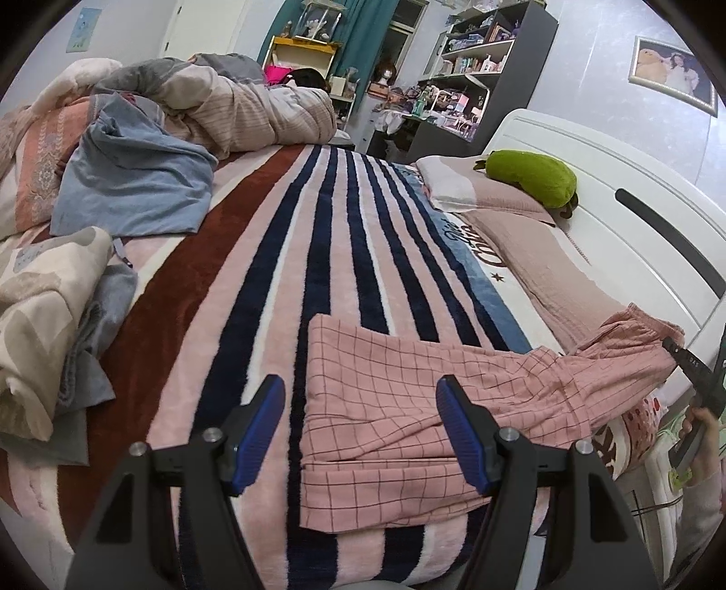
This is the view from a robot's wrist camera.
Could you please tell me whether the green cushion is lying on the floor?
No, it isn't.
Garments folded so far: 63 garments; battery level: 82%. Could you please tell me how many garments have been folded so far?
63 garments
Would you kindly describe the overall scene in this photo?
The photo shows a bedroom with a large bed covered in a striped spread, with a pink checked cloth item laid out on it. Rumpled bedding and fabrics are piled along the left side, while pillows rest against a white headboard on the right. Shelves filled with small items and a teal curtain are visible in the background.
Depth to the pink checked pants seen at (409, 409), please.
20.8 centimeters
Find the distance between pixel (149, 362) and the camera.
18.0 centimeters
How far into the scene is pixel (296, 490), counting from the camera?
15.5 centimeters
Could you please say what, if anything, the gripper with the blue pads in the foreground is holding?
It isn't holding anything.
